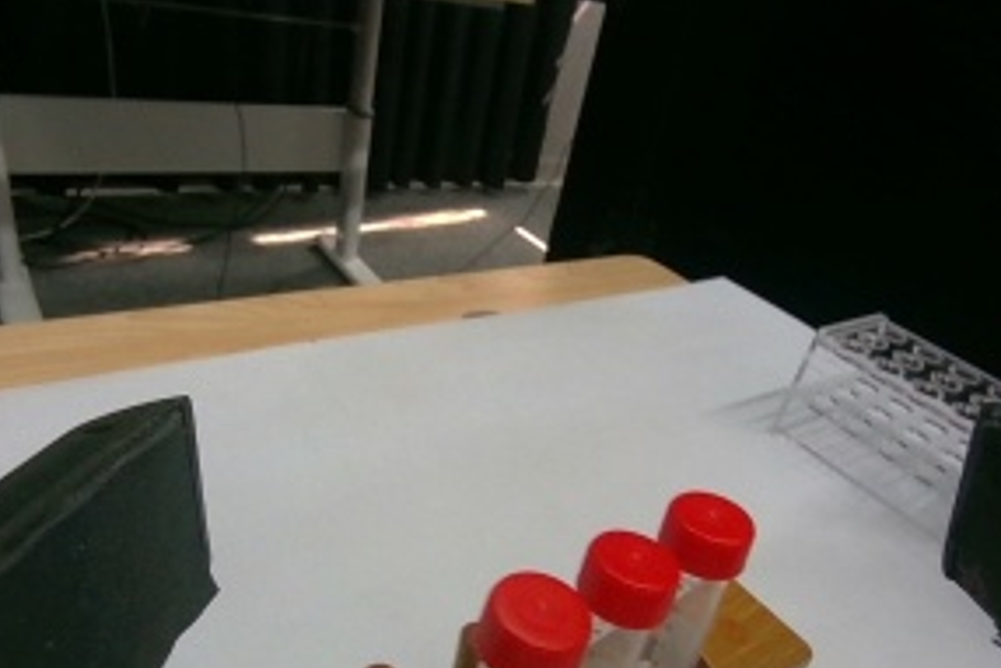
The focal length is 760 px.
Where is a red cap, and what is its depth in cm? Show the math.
Position in the image: (533, 634)
Opposite edges: (484, 606), (581, 655)
Size in the image = √((581 - 484)² + (655 - 606)²) = 109 px
Real size ≈ 2.0 cm
Depth = focal length × real size / size in the image = 760 × 2.0 / 109 = 13.9 cm
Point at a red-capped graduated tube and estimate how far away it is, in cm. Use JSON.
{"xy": [631, 564], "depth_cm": 15.9}
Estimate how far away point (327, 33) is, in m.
2.073
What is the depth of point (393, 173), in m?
2.453
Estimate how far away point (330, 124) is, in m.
1.766
